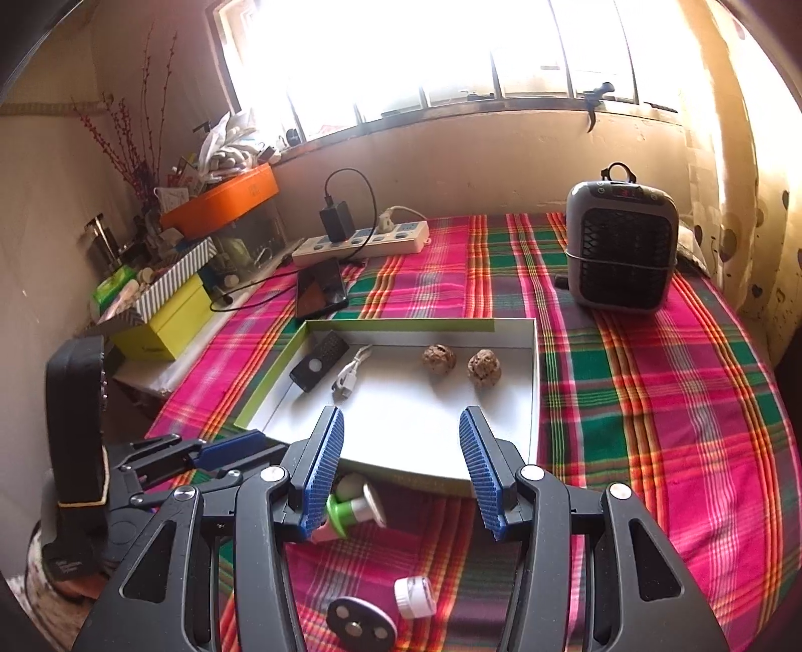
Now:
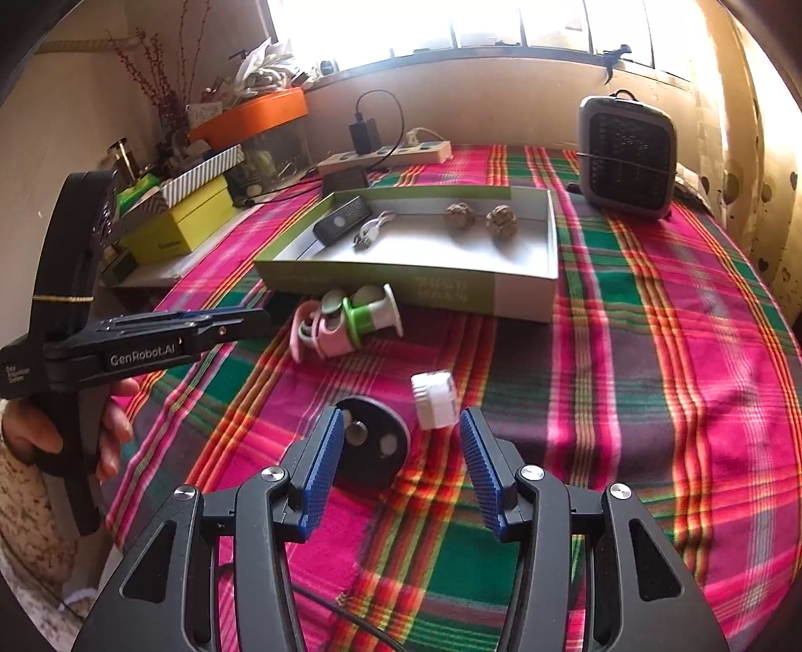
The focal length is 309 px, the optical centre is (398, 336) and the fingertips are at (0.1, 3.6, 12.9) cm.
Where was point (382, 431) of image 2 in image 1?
[373, 625]
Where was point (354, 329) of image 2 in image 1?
[339, 525]
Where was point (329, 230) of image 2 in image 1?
[306, 375]
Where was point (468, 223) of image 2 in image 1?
[449, 369]
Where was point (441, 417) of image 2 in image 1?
[421, 612]
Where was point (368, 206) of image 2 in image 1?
[343, 340]
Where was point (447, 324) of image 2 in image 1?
[427, 509]
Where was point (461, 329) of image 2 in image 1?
[441, 514]
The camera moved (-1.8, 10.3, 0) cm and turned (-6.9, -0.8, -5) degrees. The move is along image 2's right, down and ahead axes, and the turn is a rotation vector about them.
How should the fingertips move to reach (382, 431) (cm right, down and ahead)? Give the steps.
Same point in image 1: (373, 625)
Lens distortion: too large to triangulate
Depth by eye ≈ 13.5 cm
Right of the camera = (x - centre x) · depth / focal length = (382 - 398) · 13.5 / 309 = -0.7 cm
Down from the camera = (y - centre y) · depth / focal length = (431 - 336) · 13.5 / 309 = 4.2 cm
Offset = (right, down, depth) - fingertips = (-0.7, 4.2, 13.5) - (0.1, 3.6, 12.9) = (-0.8, 0.6, 0.6) cm
Is that point where the fingertips would close? yes
